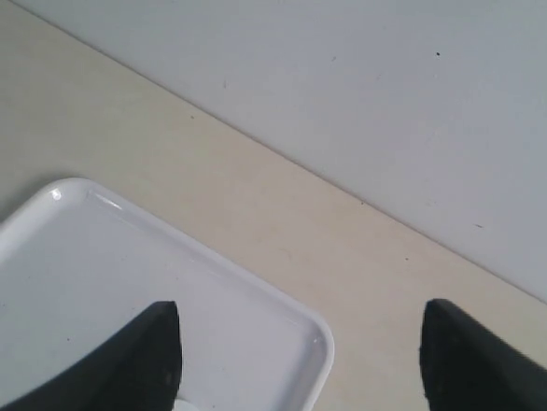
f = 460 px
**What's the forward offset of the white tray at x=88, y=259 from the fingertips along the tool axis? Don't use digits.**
two hundred twelve millimetres

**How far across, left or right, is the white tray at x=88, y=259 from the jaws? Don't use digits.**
left one hundred fifty-six millimetres

